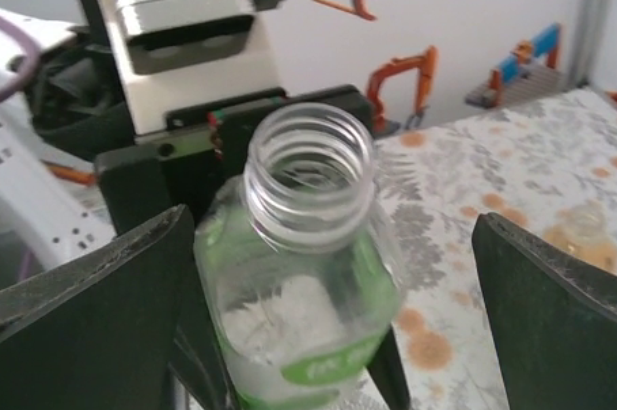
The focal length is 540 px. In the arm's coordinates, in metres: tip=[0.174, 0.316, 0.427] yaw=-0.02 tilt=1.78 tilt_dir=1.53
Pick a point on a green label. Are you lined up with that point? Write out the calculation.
Green label: pixel (333, 367)
Where the gripper would land if it went straight down: (332, 222)
Gap right in the picture ~ -0.003 m
Gap up in the picture ~ -0.022 m
Picture right, in the arm's axes = (cos(yaw), sin(yaw)) = (cos(-0.02), sin(-0.02)) = (1.000, -0.020)
Picture up, in the arm's axes = (-sin(yaw), cos(yaw)) = (0.020, 1.000)
Move = gap right * picture right + gap up * picture up = -0.003 * (1.000, -0.020) + (-0.022) * (0.020, 1.000) = (-0.003, -0.022) m
New position = tip + move = (0.174, 0.316) + (-0.003, -0.022) = (0.171, 0.294) m
Distance to move = sqrt((-0.003)**2 + (-0.022)**2) = 0.022 m
Lined up (within 0.02 m)? 0.022 >= 0.02, so no
